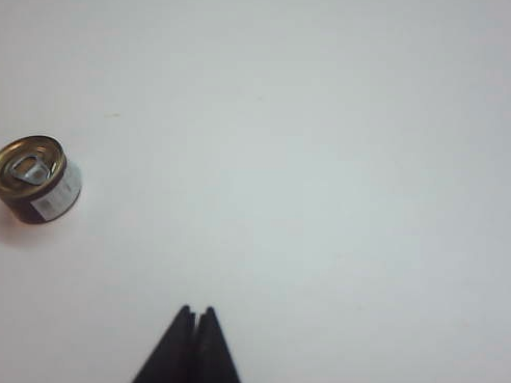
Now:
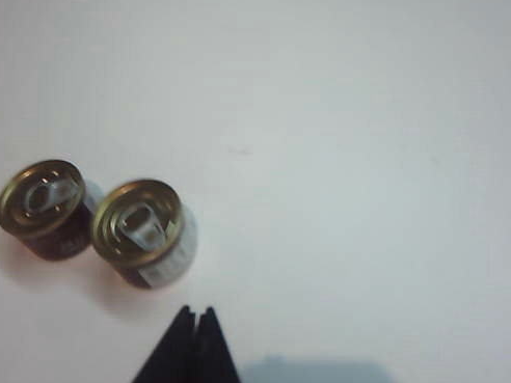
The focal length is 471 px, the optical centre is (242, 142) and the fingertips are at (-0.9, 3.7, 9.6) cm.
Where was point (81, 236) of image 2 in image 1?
out of view
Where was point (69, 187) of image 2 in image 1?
out of view
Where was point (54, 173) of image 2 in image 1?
out of view
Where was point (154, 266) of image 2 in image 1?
[44, 196]
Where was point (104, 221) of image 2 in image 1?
out of view
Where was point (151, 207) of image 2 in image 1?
[37, 156]
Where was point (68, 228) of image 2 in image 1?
out of view
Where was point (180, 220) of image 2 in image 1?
[62, 160]
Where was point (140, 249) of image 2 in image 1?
[30, 184]
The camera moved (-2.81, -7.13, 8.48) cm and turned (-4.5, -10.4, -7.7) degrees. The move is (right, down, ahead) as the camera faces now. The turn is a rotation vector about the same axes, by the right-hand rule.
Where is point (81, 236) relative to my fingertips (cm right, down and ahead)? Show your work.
In image 1: out of view, so can't triangulate
Depth by eye ≈ 29.5 cm
Right of the camera = (x - centre x) · depth / focal length = (81 - 242) · 29.5 / 471 = -10.1 cm
Down from the camera = (y - centre y) · depth / focal length = (236 - 142) · 29.5 / 471 = 5.9 cm
From the fingertips = (right, down, depth) - fingertips = (-10.1, 5.9, 29.5) - (-0.9, 3.7, 9.6) = (-9.2, 2.2, 19.9) cm
Would closing now pinch that exact spot? no
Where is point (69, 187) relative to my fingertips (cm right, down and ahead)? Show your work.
In image 1: out of view, so can't triangulate
Depth by eye ≈ 29.3 cm
Right of the camera = (x - centre x) · depth / focal length = (69 - 242) · 29.3 / 471 = -10.8 cm
Down from the camera = (y - centre y) · depth / focal length = (187 - 142) · 29.3 / 471 = 2.8 cm
From the fingertips = (right, down, depth) - fingertips = (-10.8, 2.8, 29.3) - (-0.9, 3.7, 9.6) = (-9.9, -0.9, 19.7) cm
Would closing now pinch that exact spot? no
